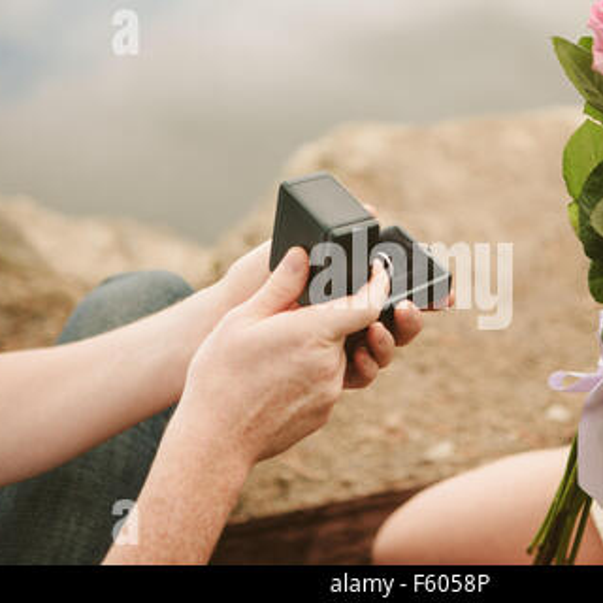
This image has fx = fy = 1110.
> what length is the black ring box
It's 13.7 centimeters long.
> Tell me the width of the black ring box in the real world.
7.2 centimeters, roughly.
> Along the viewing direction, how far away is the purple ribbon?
Close to 82.3 centimeters.
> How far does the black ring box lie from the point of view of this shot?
It's about 76.7 centimeters away.
